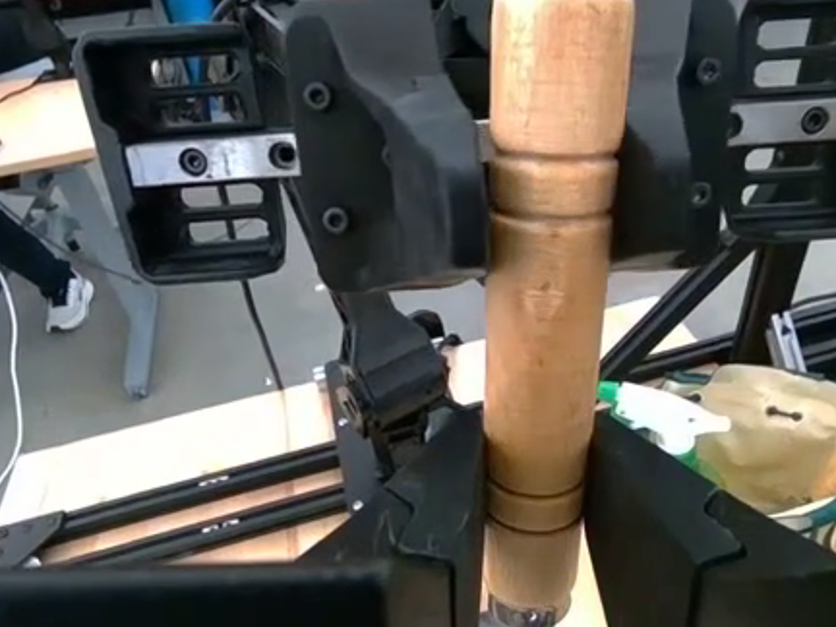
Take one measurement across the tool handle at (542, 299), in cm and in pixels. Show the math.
Real size ~ 1.7 cm
Edge pixels: (486, 295), (605, 304)
Size in the image = sqrt((605 - 486)**2 + (304 - 295)**2) = 119 px
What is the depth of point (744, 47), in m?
0.144
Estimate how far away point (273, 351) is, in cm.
205.1
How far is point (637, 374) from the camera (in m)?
0.638
